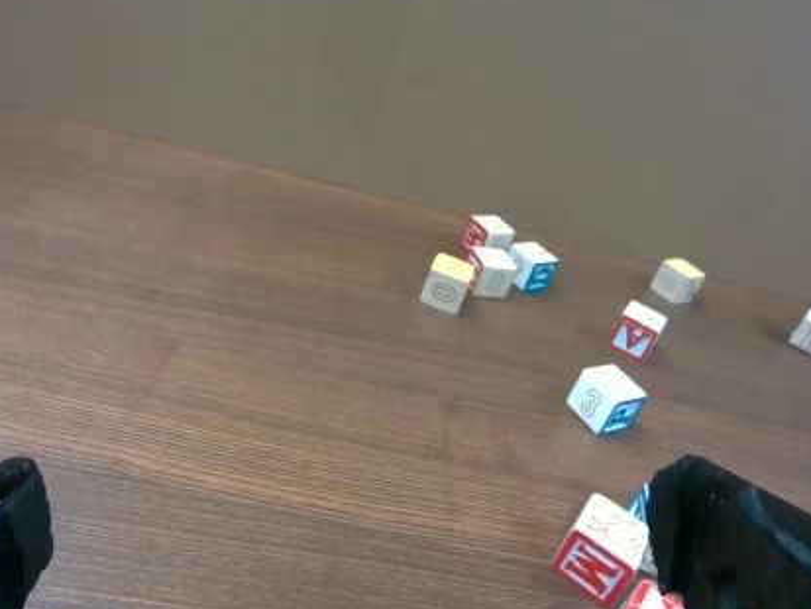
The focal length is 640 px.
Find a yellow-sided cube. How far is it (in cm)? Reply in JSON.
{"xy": [452, 272], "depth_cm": 47.0}
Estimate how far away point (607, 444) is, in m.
0.391
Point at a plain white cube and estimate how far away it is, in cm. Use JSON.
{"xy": [605, 399], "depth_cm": 39.0}
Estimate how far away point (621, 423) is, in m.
0.400
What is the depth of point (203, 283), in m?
0.432
